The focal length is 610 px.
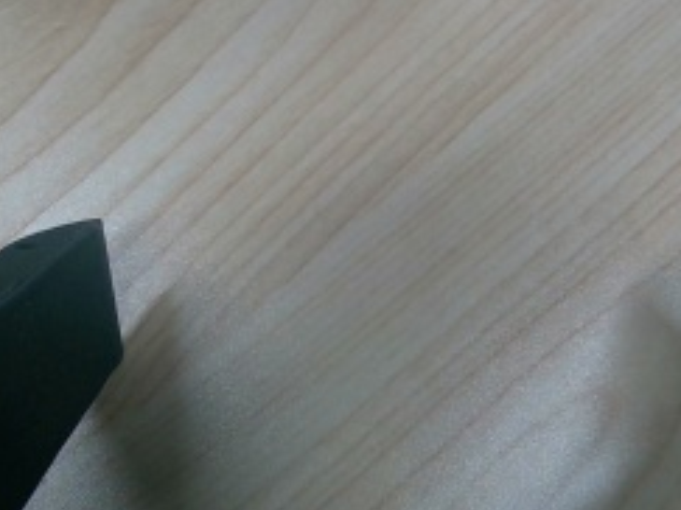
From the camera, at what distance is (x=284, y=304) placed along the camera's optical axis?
12.5 cm

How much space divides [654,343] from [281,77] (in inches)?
3.90

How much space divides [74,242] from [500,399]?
0.270ft

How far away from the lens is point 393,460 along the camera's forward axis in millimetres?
115

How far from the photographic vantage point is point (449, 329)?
123 millimetres

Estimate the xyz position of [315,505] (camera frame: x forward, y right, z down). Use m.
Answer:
(0.112, -0.004, 0.046)

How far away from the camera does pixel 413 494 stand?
113 millimetres

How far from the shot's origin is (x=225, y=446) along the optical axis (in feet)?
0.384

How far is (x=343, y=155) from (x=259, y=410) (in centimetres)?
5.6

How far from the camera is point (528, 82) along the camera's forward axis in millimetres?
138

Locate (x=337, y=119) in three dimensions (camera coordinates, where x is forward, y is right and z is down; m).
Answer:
(0.137, 0.000, -0.031)

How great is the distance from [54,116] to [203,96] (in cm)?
3.4

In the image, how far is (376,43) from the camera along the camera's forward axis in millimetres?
142

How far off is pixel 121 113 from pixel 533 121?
9.4 centimetres

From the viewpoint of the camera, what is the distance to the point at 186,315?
12.5 centimetres

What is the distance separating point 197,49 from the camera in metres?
0.143

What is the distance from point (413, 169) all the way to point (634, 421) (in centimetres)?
6.8

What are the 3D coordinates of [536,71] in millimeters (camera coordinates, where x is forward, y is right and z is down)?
(139, 46, -43)
